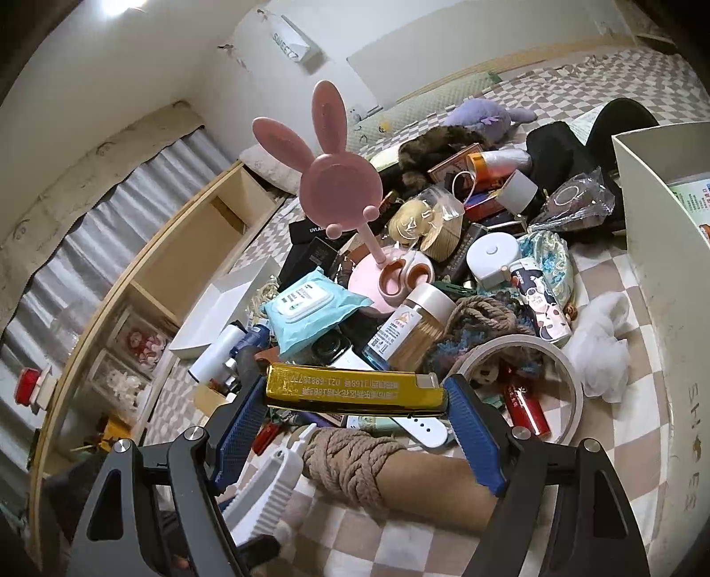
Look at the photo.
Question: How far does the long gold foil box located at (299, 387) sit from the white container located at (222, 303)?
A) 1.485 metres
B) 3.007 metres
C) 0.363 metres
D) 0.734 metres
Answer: D) 0.734 metres

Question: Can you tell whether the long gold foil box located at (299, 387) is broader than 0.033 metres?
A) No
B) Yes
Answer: A) No

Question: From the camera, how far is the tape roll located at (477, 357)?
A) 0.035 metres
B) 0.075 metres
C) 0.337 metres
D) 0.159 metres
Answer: D) 0.159 metres

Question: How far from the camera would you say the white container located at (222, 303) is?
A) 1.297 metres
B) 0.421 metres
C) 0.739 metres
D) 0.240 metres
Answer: C) 0.739 metres

